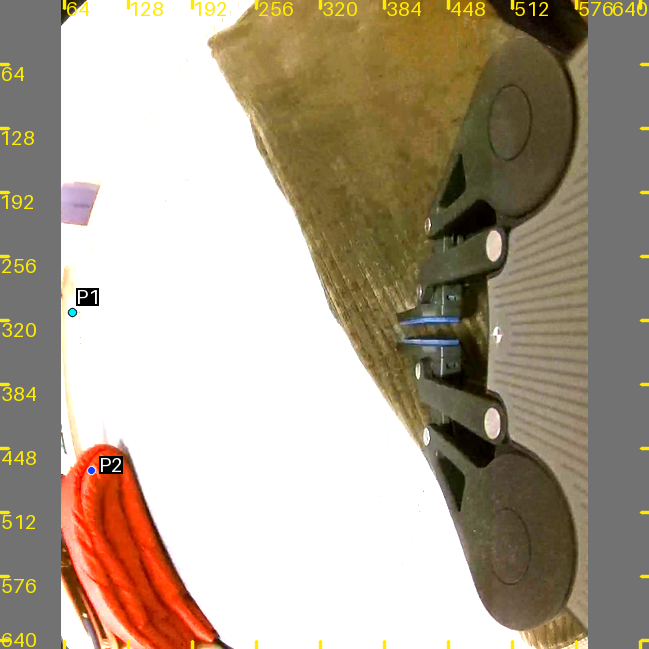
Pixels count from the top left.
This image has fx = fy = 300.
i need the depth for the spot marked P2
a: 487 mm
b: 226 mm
a: 487 mm
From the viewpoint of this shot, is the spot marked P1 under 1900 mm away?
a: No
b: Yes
b: Yes
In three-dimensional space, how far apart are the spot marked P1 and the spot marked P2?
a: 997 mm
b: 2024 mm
a: 997 mm
